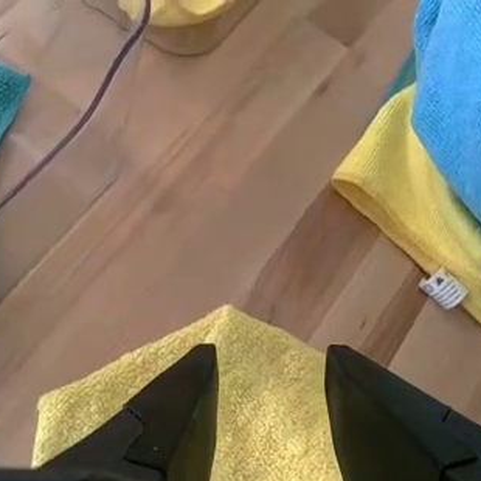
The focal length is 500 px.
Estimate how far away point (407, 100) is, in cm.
30.7
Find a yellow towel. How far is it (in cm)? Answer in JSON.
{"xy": [438, 233], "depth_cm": 28.8}
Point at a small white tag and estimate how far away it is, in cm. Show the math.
Pixel: (444, 290)
Edge pixels: (430, 275), (457, 303)
Apparent span = √((457 − 430)² + (303 − 275)²) = 39 px
Physical span ≈ 2.2 cm
Depth = focal length × physical span ÷ apparent span = 500 × 2.2 ÷ 39 = 28.2 cm
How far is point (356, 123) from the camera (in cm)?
32.5
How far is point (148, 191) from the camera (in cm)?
28.5
